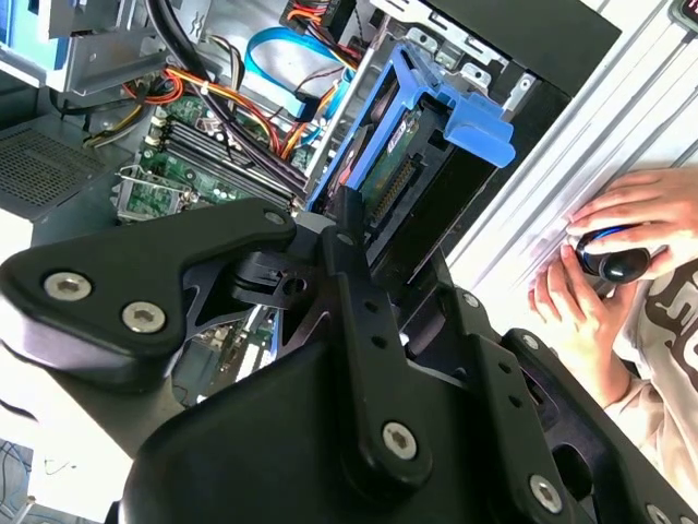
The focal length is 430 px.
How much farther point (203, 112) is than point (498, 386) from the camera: thirty-one centimetres.
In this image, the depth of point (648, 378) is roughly sixty-two centimetres.
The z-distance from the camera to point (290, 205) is forty-two centimetres.
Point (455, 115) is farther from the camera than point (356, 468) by five centimetres.
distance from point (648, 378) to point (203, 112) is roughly sixty-nine centimetres
